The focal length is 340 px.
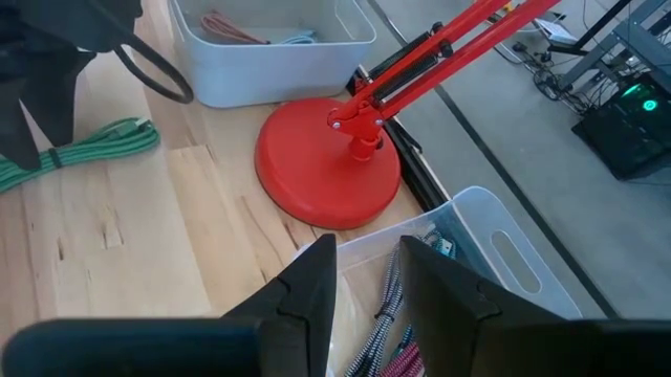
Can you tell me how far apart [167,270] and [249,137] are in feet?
0.489

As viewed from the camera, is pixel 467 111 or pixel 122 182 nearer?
pixel 122 182

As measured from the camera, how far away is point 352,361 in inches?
9.85

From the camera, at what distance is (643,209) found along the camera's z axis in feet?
7.375

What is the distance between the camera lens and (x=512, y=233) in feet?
0.961

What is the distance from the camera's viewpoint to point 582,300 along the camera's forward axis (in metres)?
1.669

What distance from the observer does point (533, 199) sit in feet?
6.370

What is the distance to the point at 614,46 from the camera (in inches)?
100.43

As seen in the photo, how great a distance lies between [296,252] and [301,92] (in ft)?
0.595

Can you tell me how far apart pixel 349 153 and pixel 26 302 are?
0.267 m

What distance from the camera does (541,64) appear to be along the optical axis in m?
2.890

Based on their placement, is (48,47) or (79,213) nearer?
(48,47)

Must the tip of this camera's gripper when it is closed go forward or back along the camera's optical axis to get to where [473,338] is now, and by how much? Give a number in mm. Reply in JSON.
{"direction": "back", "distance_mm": 48}

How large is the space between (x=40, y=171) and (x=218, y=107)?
15.5 centimetres

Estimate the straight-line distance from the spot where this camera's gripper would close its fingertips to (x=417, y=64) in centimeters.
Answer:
18.7

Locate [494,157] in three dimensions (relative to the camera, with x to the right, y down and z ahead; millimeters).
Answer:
(945, -199, 2041)

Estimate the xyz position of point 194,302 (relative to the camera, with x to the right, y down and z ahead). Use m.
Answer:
(-0.103, 0.082, 0.251)

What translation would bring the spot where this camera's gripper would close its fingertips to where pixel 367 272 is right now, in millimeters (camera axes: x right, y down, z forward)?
(18, 54, 195)

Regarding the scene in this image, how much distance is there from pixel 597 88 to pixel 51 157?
3.504 m

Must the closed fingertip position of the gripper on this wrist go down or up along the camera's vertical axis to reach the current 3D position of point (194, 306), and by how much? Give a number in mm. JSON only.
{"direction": "down", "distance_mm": 66}

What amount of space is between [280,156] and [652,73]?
2.957 metres

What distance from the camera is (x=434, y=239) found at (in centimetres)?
32.8

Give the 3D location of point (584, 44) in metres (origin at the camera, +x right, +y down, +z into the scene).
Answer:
(2.149, -1.266, 2.945)

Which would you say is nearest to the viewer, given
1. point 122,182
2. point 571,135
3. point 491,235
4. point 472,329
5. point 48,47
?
point 472,329

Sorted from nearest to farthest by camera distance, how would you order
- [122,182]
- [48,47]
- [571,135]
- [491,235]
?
[48,47]
[122,182]
[491,235]
[571,135]

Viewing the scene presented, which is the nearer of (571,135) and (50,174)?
(50,174)

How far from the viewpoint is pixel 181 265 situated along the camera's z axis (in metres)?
0.261
